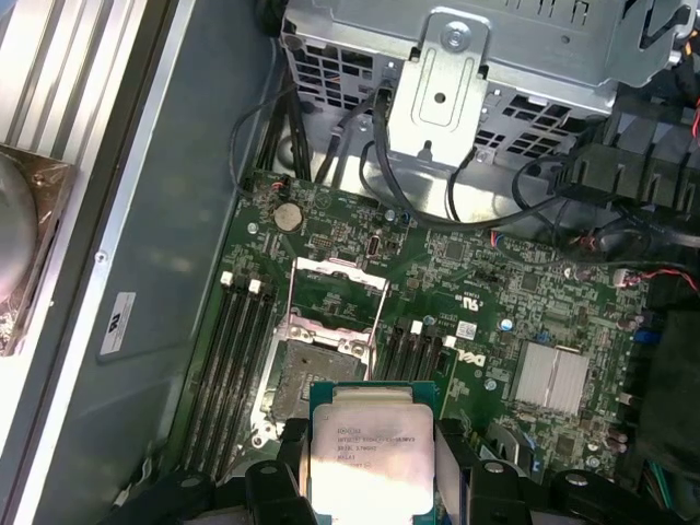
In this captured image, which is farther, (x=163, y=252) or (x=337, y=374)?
(x=337, y=374)

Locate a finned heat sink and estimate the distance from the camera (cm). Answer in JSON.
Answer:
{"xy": [552, 377], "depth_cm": 29.7}

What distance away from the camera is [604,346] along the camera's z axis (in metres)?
0.307

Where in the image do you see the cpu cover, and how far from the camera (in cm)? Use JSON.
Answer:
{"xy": [326, 269], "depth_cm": 27.1}

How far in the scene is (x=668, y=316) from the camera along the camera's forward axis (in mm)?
285

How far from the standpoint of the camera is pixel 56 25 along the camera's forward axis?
0.360 m

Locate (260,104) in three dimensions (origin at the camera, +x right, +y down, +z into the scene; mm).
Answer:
(-60, -113, 300)

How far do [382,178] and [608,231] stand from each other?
0.537 ft

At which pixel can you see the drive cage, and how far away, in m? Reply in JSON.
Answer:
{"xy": [459, 78], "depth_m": 0.240}

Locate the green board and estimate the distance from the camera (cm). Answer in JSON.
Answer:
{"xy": [492, 283], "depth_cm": 31.2}

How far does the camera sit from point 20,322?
334 millimetres

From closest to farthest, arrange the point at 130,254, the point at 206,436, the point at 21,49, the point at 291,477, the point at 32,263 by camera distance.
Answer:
the point at 291,477
the point at 130,254
the point at 206,436
the point at 32,263
the point at 21,49

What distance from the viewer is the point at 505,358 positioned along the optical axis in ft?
1.011

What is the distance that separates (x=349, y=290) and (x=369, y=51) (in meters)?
0.155

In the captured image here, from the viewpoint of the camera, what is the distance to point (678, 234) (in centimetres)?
22.9

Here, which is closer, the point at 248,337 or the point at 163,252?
the point at 163,252

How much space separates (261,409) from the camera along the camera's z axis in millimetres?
306

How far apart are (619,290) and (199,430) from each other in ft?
1.038

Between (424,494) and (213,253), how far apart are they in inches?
8.57

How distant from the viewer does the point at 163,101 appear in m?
0.173

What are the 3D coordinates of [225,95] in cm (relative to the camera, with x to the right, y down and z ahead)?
(-7.0, -9.8, 24.8)
